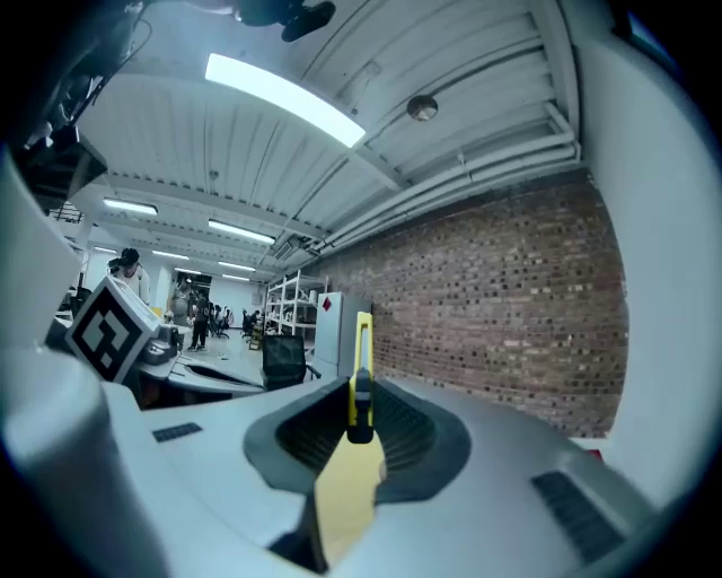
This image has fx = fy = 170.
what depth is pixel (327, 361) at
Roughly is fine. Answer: It's 74 in away.
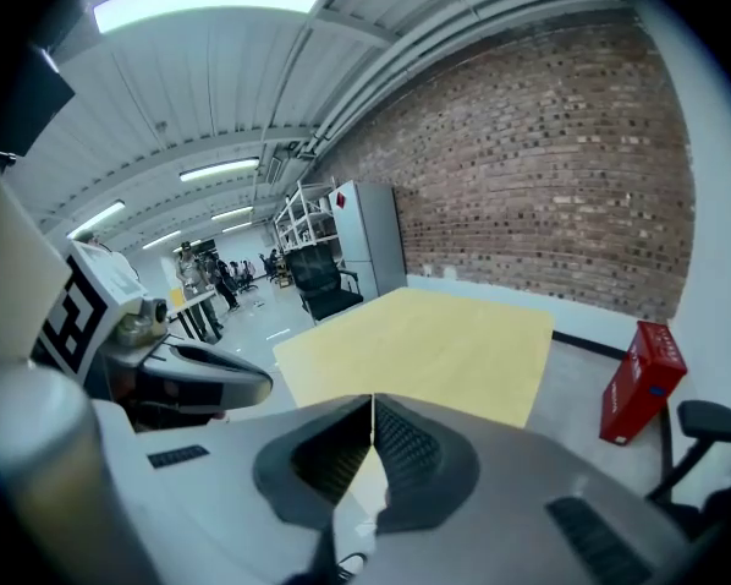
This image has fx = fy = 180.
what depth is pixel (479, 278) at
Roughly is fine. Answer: It's 61 in away.
